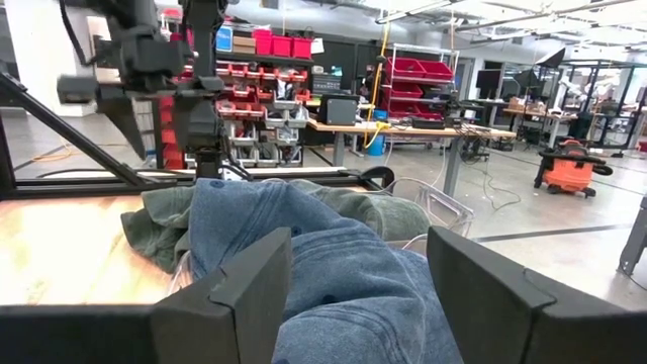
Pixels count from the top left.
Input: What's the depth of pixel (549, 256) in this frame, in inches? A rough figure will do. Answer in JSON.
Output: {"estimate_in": 93}
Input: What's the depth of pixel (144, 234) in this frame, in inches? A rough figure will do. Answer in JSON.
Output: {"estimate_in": 18}
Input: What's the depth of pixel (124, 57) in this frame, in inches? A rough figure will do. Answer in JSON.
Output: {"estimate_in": 15}
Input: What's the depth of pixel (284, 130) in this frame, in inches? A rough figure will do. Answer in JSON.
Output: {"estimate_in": 107}
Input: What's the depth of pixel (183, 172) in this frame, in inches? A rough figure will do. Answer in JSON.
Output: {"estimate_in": 30}
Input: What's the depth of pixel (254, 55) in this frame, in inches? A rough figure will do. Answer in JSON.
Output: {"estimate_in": 100}
